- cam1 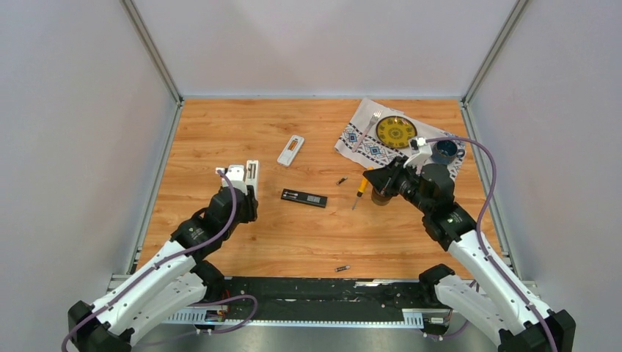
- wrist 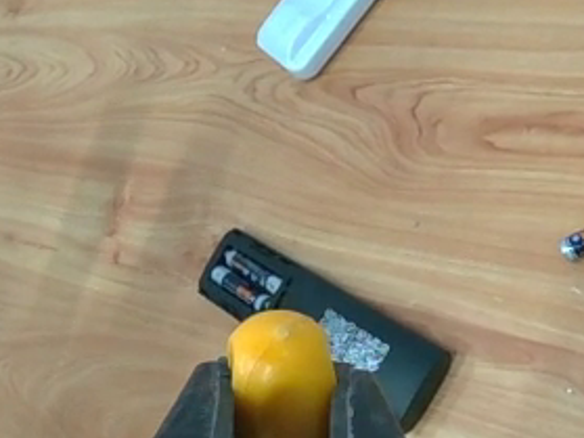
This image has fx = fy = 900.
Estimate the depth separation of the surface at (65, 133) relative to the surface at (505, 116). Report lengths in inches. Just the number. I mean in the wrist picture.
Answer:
8.0
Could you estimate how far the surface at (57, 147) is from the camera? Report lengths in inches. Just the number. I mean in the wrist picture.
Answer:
24.0
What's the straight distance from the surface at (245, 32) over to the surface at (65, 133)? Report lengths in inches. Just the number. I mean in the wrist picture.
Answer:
6.1
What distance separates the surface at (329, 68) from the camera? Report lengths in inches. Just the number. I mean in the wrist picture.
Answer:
19.1
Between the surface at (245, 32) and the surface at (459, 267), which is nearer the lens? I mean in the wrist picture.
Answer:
surface at (459, 267)
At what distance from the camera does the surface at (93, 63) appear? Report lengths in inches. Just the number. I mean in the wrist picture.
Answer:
24.4
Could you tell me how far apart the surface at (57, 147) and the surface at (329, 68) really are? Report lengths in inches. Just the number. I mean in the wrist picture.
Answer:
8.7
